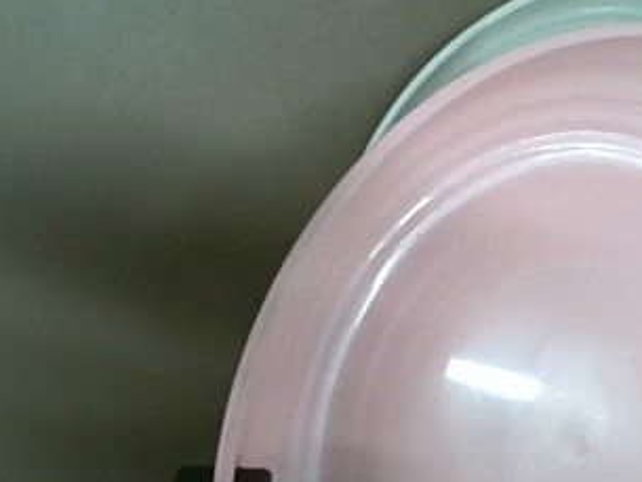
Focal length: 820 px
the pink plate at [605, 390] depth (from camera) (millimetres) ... 188
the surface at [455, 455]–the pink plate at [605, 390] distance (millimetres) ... 37
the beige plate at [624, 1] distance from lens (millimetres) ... 211
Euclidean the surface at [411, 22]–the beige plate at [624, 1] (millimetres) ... 70
